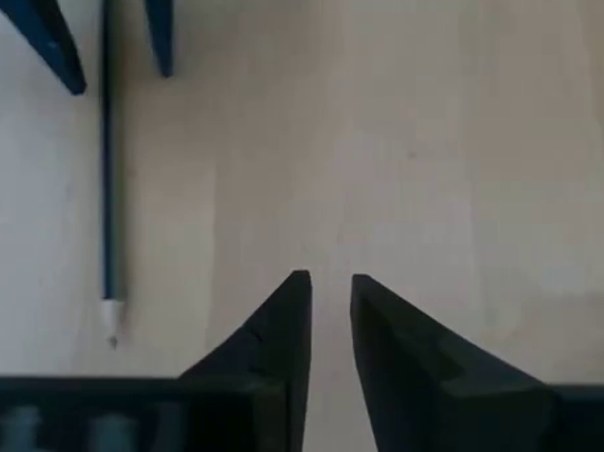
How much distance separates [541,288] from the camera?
142 millimetres

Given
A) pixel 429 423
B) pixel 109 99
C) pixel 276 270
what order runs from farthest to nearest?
pixel 109 99 > pixel 276 270 > pixel 429 423

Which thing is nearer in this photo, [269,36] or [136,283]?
[136,283]

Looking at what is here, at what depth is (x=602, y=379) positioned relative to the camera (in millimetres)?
134

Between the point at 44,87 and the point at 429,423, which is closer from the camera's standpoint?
the point at 429,423

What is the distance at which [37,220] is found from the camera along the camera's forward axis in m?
0.157

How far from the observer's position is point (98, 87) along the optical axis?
170 millimetres

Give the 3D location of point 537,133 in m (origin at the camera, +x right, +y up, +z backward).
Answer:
(0.085, 0.034, -0.156)

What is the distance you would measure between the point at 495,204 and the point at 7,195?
18.2 centimetres

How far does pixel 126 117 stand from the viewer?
0.166 metres

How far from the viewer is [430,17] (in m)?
0.170

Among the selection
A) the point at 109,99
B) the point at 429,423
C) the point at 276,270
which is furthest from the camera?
the point at 109,99

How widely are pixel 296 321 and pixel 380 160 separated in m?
0.092

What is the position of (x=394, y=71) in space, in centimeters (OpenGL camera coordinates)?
(3.5, 6.0, -16.5)

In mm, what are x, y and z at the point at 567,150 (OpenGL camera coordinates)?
(95, 27, -153)

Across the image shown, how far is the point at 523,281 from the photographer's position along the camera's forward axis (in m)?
0.143

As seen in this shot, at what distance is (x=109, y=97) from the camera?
16.9cm

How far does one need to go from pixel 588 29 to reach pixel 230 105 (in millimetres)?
140

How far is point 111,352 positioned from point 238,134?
0.091 metres

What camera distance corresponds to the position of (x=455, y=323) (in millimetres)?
141

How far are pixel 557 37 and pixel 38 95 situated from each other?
0.207 m

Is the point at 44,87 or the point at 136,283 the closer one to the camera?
the point at 136,283

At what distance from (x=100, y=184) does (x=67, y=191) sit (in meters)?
0.013
